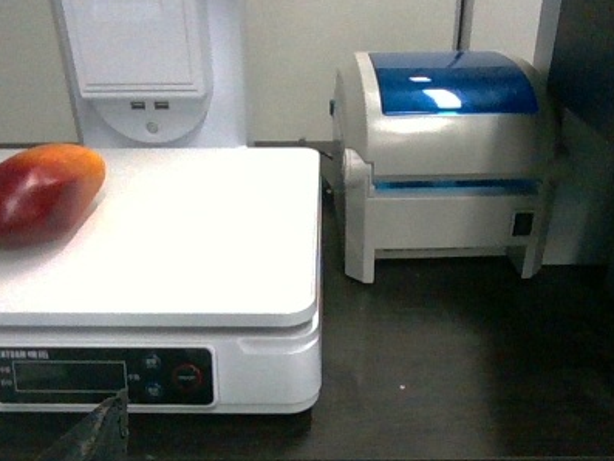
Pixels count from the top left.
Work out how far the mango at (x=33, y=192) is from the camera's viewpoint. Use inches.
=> The mango at (x=33, y=192) is at a depth of 15.7 in.
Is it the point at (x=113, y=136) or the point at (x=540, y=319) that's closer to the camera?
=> The point at (x=113, y=136) and the point at (x=540, y=319) differ in depth, and the closer of them is the point at (x=540, y=319).
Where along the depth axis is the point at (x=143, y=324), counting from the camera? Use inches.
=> The picture puts the point at (x=143, y=324) at a depth of 13.9 in.
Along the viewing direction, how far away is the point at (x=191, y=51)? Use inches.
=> The distance between the lens and the point at (x=191, y=51) is 23.8 in.
